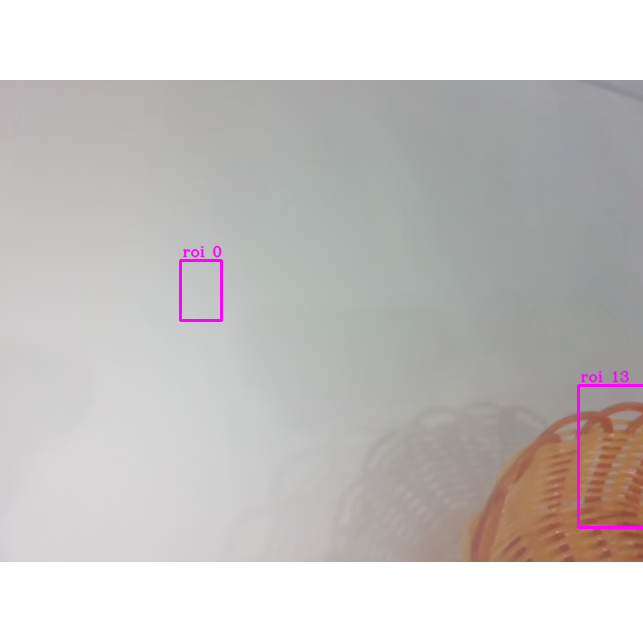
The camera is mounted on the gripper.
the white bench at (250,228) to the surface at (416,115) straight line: 6.0 in
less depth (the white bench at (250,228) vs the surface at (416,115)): the white bench at (250,228)
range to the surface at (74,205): 8.6 in
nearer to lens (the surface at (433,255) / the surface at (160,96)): the surface at (160,96)
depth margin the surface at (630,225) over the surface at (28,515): 11.1 in
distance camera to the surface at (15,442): 7.1 in
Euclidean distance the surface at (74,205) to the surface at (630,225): 15.4 in
